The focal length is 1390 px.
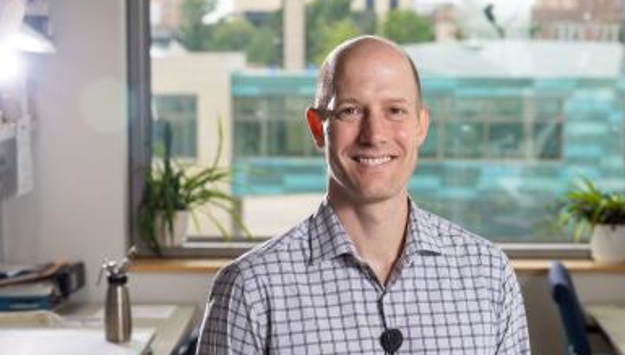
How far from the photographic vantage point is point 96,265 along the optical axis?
515cm

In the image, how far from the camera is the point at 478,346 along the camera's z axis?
2.07 meters

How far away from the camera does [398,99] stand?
6.58 ft

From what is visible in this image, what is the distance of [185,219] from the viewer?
5.27 m

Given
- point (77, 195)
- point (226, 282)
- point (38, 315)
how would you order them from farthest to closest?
point (77, 195) → point (38, 315) → point (226, 282)

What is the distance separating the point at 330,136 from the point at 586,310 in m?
3.24

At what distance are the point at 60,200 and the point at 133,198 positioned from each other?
280mm

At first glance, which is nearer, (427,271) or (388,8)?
(427,271)

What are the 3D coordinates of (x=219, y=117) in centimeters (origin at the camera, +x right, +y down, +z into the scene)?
(-36, -23, 539)

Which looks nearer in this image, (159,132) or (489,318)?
(489,318)

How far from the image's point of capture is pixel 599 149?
535 centimetres

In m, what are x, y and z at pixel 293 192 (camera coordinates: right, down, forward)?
(-0.08, 0.06, 5.44)

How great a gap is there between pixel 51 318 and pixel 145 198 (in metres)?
0.96

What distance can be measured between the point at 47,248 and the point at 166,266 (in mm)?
441

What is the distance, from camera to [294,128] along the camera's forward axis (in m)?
5.41

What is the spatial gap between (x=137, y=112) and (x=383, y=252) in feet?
10.8

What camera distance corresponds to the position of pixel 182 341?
4.74 m

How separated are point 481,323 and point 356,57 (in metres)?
0.45

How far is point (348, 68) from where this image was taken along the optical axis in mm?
2007

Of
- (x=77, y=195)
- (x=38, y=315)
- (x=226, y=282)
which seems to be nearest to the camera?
(x=226, y=282)

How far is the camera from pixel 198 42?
5.38 meters

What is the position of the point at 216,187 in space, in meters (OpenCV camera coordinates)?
(-0.37, 0.04, 5.42)

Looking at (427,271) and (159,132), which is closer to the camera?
(427,271)
